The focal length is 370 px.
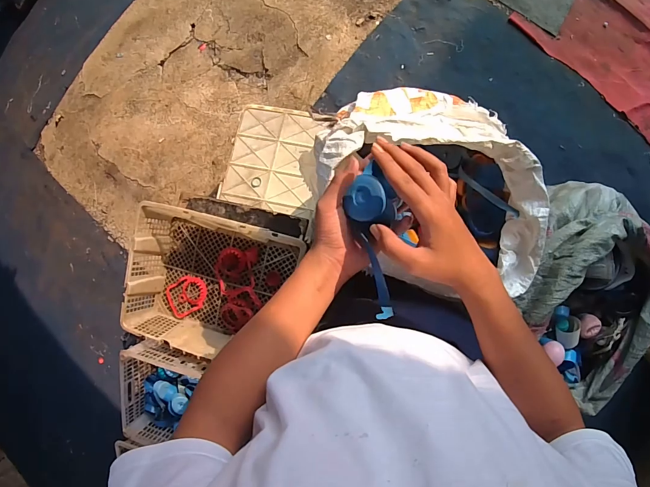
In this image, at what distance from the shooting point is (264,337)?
408mm

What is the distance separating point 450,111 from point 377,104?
0.384 ft

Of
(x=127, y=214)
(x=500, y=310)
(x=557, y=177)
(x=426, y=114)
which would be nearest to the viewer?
(x=500, y=310)

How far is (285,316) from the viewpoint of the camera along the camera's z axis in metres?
0.419

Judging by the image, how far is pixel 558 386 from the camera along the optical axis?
1.089ft

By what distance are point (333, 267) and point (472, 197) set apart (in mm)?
325

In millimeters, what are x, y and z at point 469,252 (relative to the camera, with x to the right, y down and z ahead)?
(150, 8, 366)

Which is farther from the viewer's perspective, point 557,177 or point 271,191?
point 557,177

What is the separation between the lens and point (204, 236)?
1.040m

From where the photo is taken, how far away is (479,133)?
0.510 m

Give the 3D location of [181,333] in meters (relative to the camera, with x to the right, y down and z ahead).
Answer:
(-0.397, 0.235, 0.943)

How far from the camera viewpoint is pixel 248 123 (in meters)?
1.138

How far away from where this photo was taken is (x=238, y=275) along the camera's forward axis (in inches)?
40.18

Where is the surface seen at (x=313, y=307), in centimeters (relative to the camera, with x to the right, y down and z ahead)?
(-1.4, 7.5, 43.0)

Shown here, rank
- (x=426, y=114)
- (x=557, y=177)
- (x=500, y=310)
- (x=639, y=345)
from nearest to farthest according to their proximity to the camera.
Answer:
(x=500, y=310), (x=426, y=114), (x=639, y=345), (x=557, y=177)

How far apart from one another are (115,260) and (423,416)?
1713 millimetres

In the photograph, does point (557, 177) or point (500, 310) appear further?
point (557, 177)

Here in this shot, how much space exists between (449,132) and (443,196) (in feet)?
0.580

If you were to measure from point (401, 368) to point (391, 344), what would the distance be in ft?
0.140

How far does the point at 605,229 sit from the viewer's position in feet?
1.897

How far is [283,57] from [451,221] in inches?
54.32

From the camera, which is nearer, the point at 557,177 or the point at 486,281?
the point at 486,281

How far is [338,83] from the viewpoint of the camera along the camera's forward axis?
142.8cm
